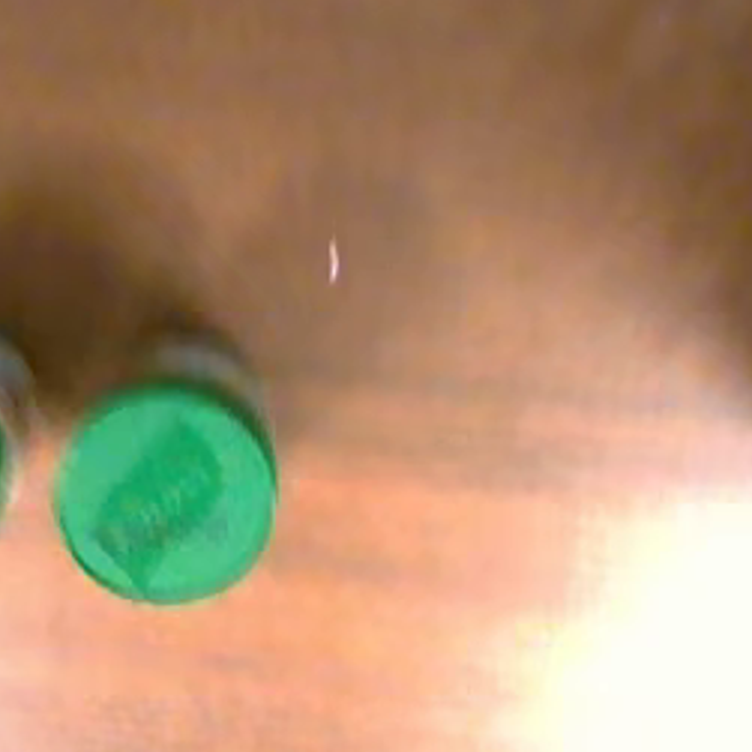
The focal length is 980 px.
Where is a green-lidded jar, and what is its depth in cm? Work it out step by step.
Pixel: (166, 486)
Endpoints: (61, 471), (274, 471)
Apparent size = 274 - 61 = 213 px
True size ≈ 6.4 cm
Distance = focal length × true size / apparent size = 980 × 6.4 / 213 = 29.4 cm
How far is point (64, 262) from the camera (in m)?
0.373
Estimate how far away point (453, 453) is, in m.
0.379
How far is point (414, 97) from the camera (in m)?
0.365
